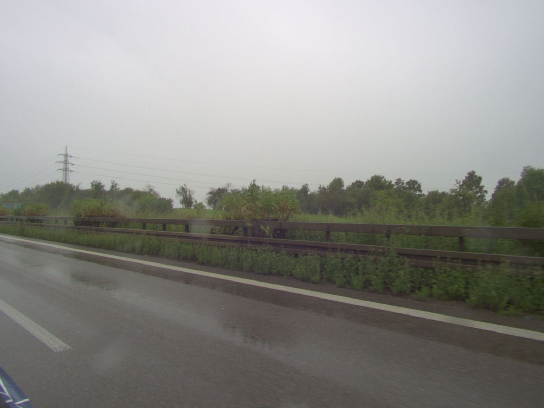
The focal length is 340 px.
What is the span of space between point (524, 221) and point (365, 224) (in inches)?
101

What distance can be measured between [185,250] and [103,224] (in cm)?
685

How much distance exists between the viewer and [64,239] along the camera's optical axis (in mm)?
15683

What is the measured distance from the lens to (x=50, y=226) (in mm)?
18075

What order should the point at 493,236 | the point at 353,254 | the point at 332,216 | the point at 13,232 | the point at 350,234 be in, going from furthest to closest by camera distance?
the point at 13,232, the point at 332,216, the point at 350,234, the point at 353,254, the point at 493,236

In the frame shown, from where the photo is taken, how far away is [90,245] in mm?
13840

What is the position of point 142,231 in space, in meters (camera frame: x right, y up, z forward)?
(-4.61, -0.95, 11.98)

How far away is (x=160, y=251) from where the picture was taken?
11.2 metres

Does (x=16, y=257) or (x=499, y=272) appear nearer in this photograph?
(x=499, y=272)

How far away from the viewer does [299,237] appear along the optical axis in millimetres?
8554

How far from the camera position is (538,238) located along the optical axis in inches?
208

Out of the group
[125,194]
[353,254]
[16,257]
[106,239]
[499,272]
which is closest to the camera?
[499,272]

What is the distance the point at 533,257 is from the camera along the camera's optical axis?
200 inches

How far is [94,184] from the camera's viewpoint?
251 ft

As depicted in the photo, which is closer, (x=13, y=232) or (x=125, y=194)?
(x=13, y=232)

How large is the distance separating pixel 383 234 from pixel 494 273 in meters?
2.29

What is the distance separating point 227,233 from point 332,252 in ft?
11.8

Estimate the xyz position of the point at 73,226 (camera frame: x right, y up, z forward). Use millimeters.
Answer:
(-10835, -1193, 18227)

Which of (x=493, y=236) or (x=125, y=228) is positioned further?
(x=125, y=228)

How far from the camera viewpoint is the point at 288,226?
26.8ft

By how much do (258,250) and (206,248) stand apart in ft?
7.13

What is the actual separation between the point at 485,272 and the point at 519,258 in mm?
500

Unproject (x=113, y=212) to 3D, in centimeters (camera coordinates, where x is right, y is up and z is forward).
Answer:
(-697, -36, 1477)
